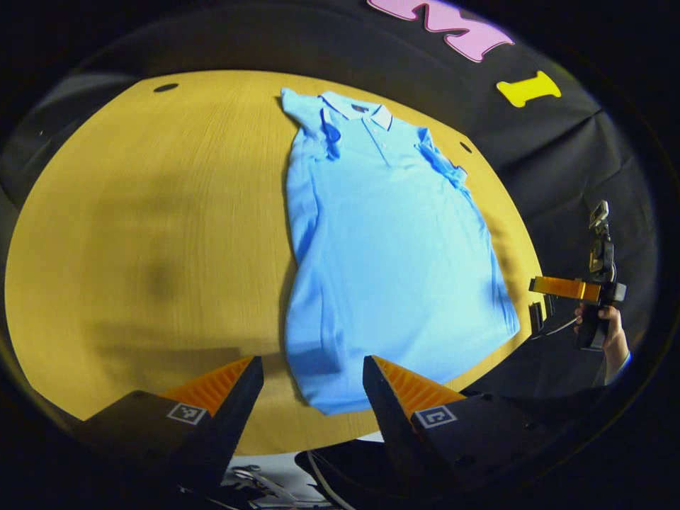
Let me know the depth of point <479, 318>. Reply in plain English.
The depth of point <479, 318> is 10 inches.
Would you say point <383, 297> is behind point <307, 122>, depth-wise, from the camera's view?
no
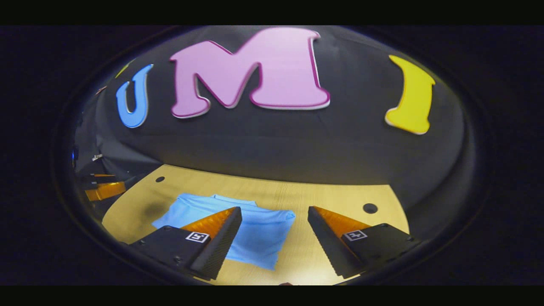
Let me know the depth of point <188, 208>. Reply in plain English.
The depth of point <188, 208> is 14 inches.
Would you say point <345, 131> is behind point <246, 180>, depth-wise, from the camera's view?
no
